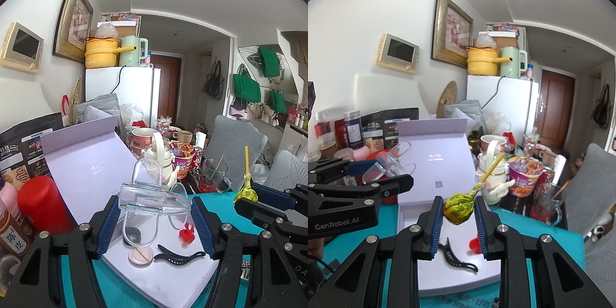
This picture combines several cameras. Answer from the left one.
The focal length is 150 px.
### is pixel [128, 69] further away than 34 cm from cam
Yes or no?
yes

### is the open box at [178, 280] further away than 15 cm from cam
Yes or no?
yes

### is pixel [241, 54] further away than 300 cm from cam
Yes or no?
no

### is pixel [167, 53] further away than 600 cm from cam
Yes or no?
no

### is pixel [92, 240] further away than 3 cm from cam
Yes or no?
yes

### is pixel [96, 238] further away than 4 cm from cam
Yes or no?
yes

